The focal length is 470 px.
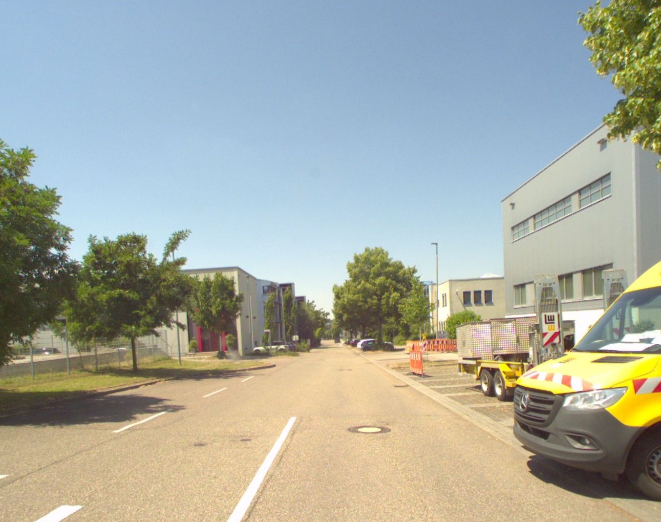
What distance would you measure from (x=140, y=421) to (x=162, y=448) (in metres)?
3.13

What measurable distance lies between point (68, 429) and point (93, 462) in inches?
119

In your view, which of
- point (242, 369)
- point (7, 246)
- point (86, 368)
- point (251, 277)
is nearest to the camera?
point (7, 246)

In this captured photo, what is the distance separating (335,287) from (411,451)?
48186 mm

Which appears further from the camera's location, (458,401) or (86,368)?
(86,368)

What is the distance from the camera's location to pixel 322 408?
37.2 ft

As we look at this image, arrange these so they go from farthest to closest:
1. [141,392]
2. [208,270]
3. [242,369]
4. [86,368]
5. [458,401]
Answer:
[208,270] > [242,369] > [86,368] > [141,392] > [458,401]

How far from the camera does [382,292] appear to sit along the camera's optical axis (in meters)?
51.1

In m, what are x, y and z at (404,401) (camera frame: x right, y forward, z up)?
(1.98, 12.28, -3.70)

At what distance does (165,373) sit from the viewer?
23.1 meters

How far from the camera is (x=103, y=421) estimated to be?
9.52 meters

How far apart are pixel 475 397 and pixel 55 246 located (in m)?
12.0

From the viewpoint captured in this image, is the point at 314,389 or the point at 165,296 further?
the point at 165,296

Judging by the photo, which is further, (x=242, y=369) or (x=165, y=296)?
(x=242, y=369)

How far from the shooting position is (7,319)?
408 inches

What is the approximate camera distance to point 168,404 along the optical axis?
12.5 metres

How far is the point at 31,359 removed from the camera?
1753 cm

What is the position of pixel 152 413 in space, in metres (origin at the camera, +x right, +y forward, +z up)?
(-4.25, 10.66, -3.54)

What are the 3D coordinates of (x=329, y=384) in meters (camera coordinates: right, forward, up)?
(-0.07, 17.67, -4.67)

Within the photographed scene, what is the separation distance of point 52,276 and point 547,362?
12.5 metres

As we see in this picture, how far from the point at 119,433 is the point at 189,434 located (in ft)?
4.27

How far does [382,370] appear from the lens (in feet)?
81.9

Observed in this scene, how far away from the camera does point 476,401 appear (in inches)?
457
